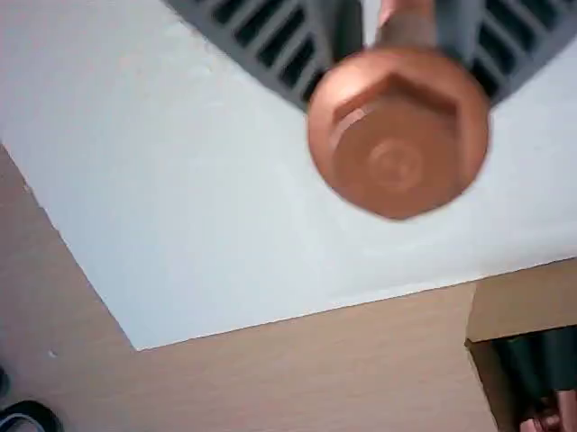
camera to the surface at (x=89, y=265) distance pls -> By my estimate, the surface at (x=89, y=265) is 283 mm from the camera.
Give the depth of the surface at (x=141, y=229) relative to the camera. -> In camera coordinates, the surface at (x=141, y=229) has a depth of 286 mm.
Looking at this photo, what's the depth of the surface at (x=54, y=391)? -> Looking through the camera, the surface at (x=54, y=391) is about 250 mm away.
